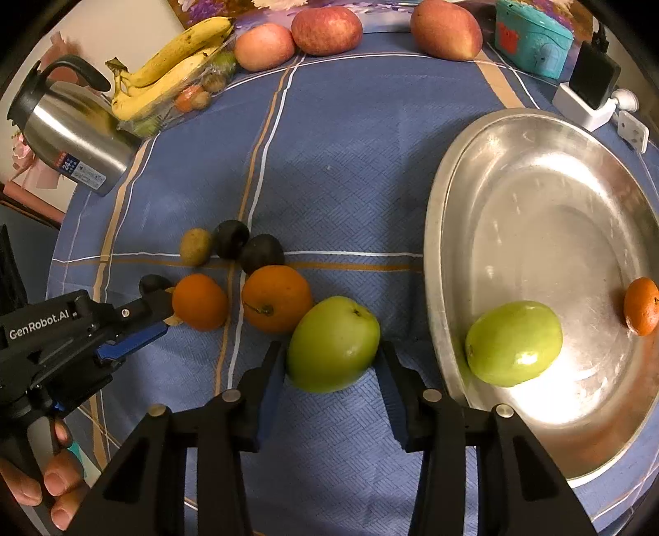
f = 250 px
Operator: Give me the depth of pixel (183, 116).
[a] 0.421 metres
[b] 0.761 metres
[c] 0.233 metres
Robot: c
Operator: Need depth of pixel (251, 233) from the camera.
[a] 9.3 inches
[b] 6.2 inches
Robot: b
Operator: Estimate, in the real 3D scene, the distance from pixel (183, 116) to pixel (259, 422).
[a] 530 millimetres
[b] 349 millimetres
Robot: b
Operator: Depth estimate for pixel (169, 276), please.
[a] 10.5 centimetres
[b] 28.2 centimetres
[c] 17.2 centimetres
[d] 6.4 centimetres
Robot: c
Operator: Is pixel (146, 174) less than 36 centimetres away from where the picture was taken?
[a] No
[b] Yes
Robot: b
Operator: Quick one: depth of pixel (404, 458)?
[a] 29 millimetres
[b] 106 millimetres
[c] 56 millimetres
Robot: b
